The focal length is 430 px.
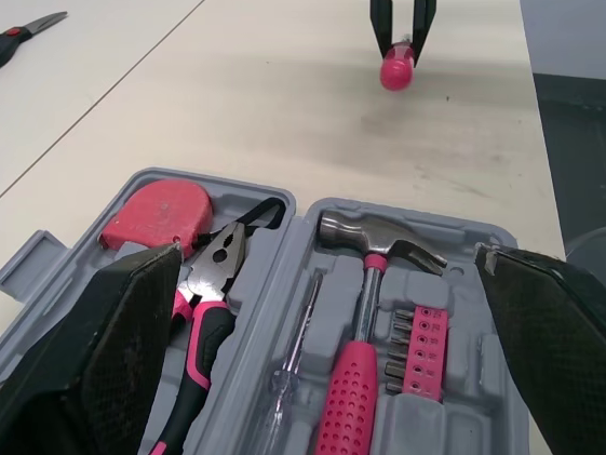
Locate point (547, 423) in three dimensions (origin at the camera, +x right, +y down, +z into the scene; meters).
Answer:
(0.043, 0.035, 0.077)

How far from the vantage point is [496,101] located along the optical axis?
359 mm

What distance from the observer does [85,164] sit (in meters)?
0.334

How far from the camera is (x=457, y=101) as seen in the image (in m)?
0.360

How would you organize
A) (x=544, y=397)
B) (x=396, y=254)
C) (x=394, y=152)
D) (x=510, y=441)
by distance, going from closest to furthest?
(x=544, y=397) → (x=510, y=441) → (x=396, y=254) → (x=394, y=152)

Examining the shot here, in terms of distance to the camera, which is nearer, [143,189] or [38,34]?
[143,189]

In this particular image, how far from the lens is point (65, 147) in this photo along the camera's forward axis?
35.2cm

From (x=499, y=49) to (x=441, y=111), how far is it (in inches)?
5.02

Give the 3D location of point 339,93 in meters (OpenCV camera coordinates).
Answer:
(0.033, -0.119, 0.376)

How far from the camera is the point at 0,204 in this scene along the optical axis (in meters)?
0.311

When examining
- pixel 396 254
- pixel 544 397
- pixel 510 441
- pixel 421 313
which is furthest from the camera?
pixel 396 254

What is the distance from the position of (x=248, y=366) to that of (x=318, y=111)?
233 millimetres

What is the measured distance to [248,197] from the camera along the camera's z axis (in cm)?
27.8

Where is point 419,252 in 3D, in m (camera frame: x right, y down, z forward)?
(0.065, 0.014, 0.239)

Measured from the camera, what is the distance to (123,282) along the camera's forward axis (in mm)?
71

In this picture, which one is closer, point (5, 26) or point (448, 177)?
point (448, 177)

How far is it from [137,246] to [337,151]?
160 mm

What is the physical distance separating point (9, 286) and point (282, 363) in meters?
0.151

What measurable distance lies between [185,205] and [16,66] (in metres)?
0.347

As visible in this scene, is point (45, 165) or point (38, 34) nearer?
point (45, 165)

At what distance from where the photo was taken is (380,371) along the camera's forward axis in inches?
8.01

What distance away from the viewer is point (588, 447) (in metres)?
0.067
